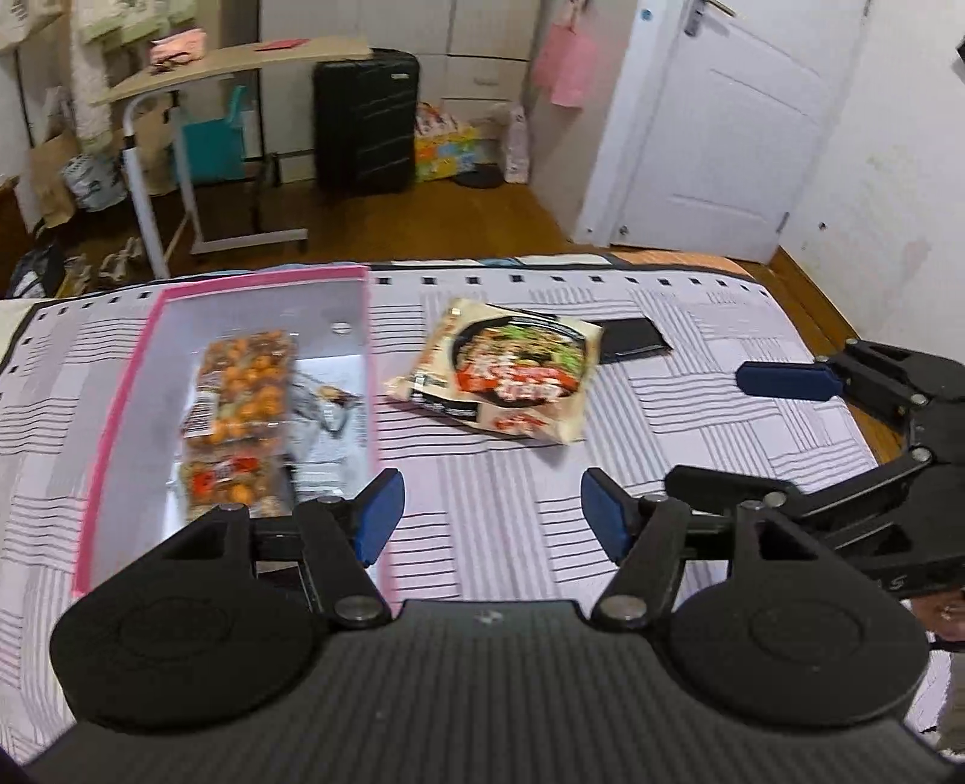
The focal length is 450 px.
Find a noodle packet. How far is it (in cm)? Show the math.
Location: (507, 371)
Edge pixels: (421, 354), (590, 385)
Size in the image = √((590 - 421)² + (385 - 354)²) = 172 px
Physical size ≈ 15.3 cm
Distance from the camera = focal length · physical size / size in the image = 450 · 15.3 / 172 = 40.0 cm
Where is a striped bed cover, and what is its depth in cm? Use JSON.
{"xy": [513, 501], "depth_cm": 35.6}
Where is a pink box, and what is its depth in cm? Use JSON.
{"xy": [115, 423], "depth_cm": 24.2}
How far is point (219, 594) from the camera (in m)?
0.055
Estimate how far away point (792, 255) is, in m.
1.540
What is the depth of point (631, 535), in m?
0.100
